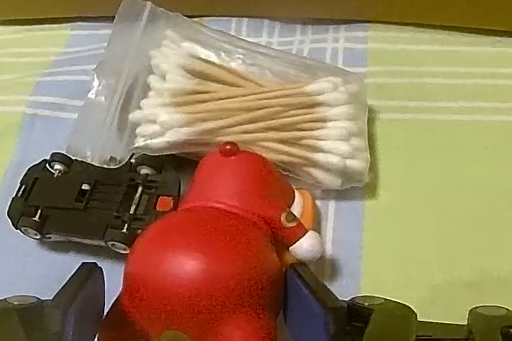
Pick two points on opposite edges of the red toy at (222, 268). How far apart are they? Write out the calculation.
Actual size ≈ 3.7 cm
Edge pixels: (143, 232), (282, 295)
Size in the image = √((282 − 143)² + (295 − 232)²) = 153 px
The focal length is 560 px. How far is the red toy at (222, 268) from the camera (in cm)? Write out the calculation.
Distance from the camera = focal length × actual size / size in the image = 560 × 3.7 / 153 = 13.5 cm
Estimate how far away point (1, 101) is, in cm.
25.7
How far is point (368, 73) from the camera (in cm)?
21.5
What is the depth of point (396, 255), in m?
0.173
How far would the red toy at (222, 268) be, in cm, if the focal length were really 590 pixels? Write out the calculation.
Distance from the camera = focal length × actual size / size in the image = 590 × 3.7 / 153 = 14.3 cm
